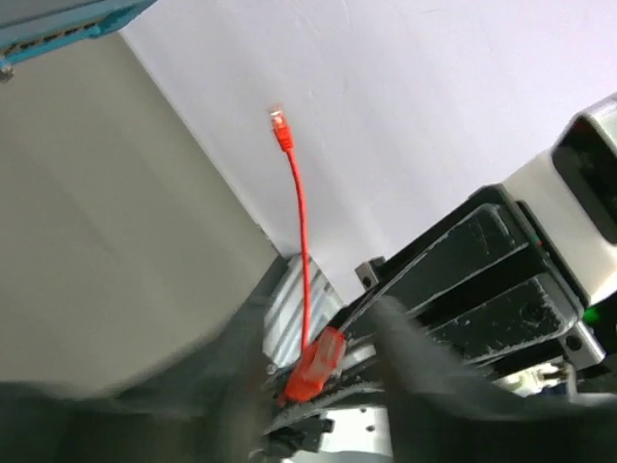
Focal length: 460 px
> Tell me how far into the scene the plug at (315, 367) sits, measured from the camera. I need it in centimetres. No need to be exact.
17
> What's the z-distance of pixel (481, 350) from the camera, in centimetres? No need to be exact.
17
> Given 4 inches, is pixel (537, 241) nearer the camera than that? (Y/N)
N.
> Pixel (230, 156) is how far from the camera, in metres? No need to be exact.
0.71
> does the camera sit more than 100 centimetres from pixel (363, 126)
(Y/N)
N.
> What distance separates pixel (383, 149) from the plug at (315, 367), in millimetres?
515
